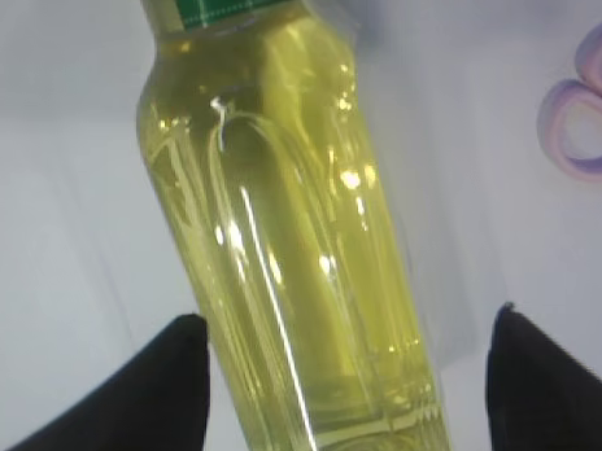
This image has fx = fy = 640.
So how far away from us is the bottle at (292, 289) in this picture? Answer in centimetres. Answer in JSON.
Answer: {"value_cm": 17.2}
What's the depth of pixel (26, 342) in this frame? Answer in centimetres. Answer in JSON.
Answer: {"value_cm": 24.6}
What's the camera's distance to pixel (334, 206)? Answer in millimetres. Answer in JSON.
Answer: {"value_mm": 172}
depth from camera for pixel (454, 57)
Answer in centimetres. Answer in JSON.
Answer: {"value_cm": 20.2}
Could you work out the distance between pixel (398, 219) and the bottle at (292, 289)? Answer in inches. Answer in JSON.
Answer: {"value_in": 2.5}
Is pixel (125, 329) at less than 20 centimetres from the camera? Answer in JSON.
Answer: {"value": false}
